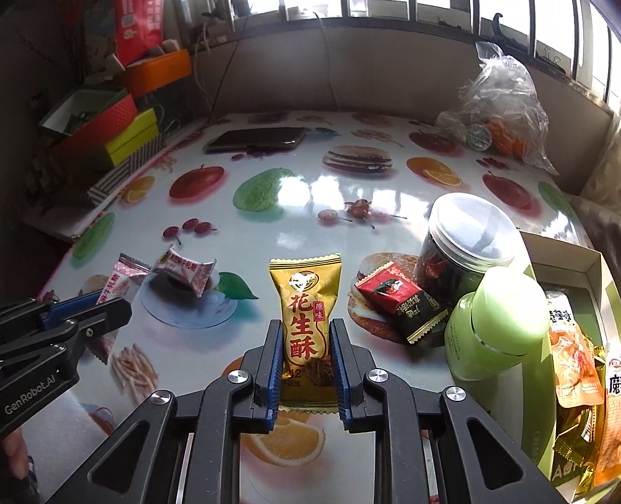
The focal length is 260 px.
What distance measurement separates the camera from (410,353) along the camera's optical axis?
0.153 meters

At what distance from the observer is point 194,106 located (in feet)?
1.815

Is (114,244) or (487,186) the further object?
(487,186)

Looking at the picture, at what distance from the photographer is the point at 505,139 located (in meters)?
0.323

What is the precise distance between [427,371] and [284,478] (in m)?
0.112

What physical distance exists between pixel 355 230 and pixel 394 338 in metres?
0.109

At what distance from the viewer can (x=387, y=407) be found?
60 mm

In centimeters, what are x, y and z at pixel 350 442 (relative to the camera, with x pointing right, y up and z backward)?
(2.4, -11.0, -11.8)

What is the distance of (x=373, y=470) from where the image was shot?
104 millimetres

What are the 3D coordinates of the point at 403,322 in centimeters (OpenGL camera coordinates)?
(6.2, -4.6, -15.7)

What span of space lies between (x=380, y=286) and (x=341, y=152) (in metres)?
0.233

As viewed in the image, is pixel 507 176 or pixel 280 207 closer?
pixel 280 207

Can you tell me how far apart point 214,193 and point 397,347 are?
10.43 inches

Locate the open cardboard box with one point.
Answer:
(587,269)

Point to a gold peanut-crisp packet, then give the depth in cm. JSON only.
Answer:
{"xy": [306, 310], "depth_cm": 11.3}

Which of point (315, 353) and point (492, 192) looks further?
point (492, 192)

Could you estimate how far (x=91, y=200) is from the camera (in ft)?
1.091

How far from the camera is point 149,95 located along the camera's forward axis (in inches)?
16.24

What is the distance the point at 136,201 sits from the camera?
0.315 metres
